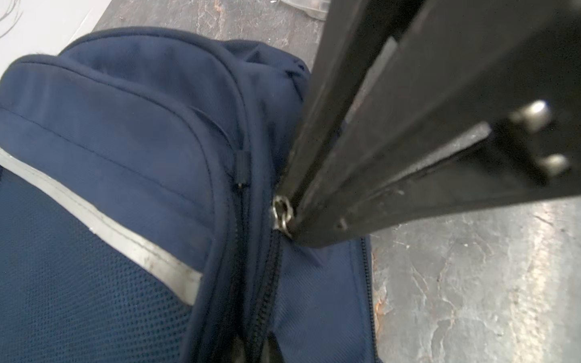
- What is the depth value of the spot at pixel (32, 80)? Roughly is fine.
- about 15 centimetres
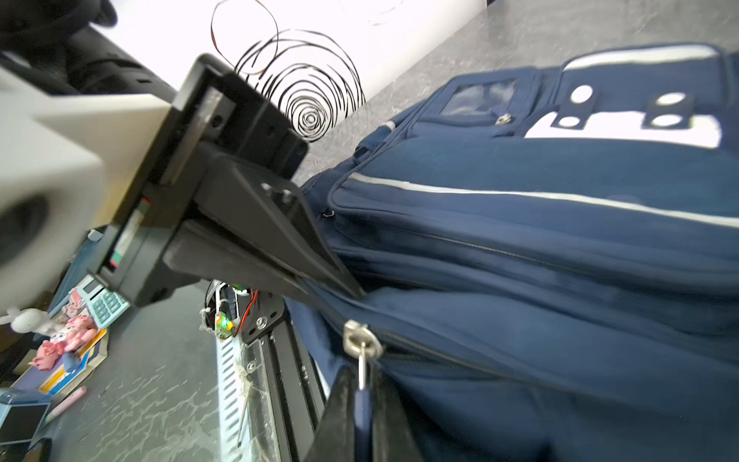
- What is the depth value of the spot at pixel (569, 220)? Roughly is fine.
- about 11 centimetres
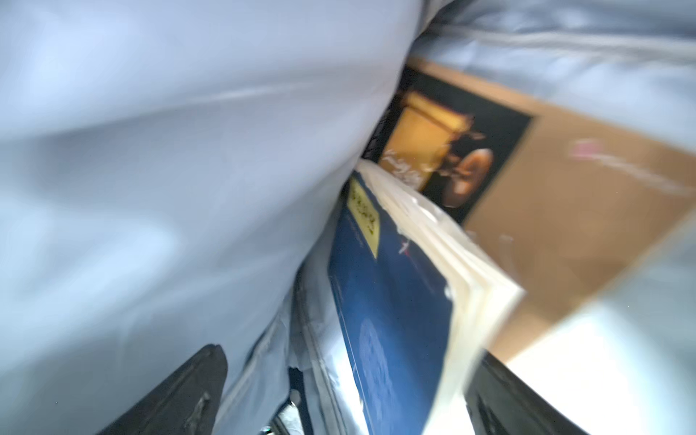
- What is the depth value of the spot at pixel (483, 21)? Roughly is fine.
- about 14 centimetres
